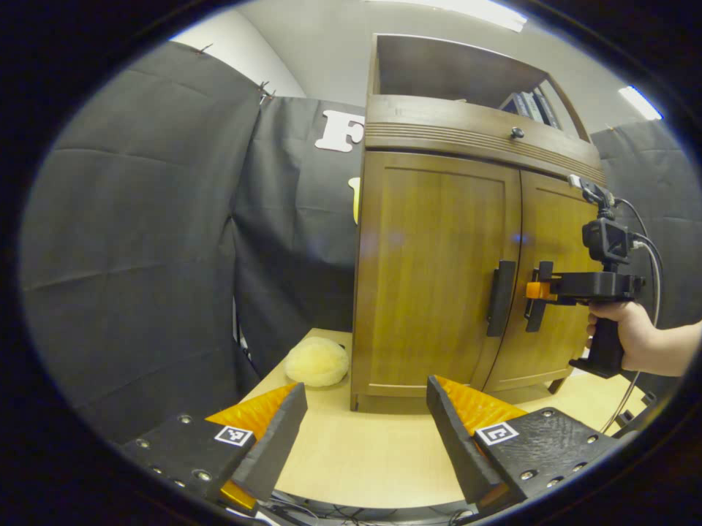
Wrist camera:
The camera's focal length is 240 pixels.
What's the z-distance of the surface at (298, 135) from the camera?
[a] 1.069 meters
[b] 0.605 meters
[a]
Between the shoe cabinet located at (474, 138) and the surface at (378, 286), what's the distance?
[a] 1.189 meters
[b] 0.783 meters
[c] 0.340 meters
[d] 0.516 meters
[c]
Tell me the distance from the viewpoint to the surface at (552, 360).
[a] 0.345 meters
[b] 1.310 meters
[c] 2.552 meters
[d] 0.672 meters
[a]
